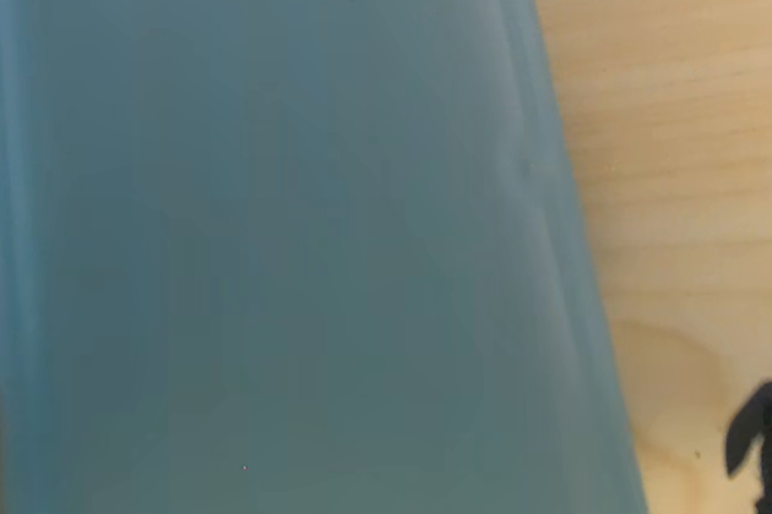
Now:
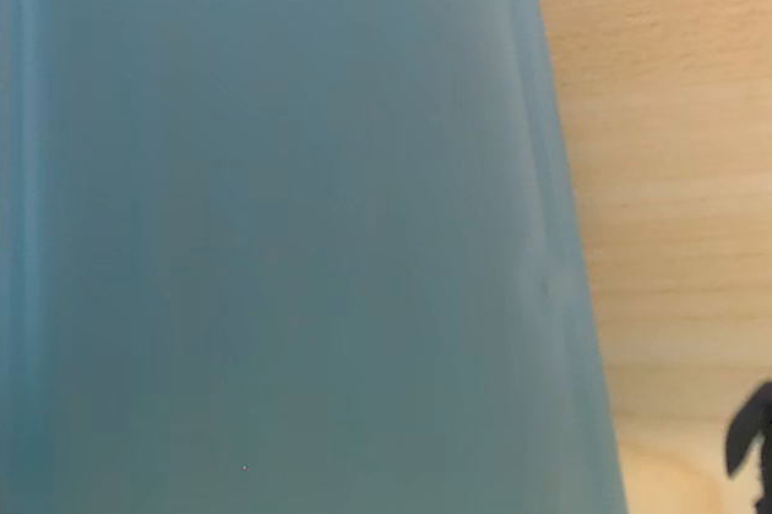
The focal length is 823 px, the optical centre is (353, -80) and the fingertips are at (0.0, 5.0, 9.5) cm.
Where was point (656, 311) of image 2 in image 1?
[647, 194]
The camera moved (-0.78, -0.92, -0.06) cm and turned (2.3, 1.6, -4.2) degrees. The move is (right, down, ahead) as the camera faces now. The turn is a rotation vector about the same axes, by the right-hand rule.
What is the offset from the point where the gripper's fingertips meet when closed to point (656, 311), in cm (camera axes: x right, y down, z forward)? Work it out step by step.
In image 1: (647, 194)
Lens distortion: small, but non-square pixels can throw off triangulation
Depth ≈ 12.9 cm
Right of the camera ≈ 4.8 cm
Down from the camera ≈ 5.7 cm
From the fingertips = (right, down, depth) − fingertips = (4.8, 5.7, 12.9) − (0.0, 5.0, 9.5) = (4.8, 0.7, 3.4) cm
If I closed now, would that point be between the fingertips? no
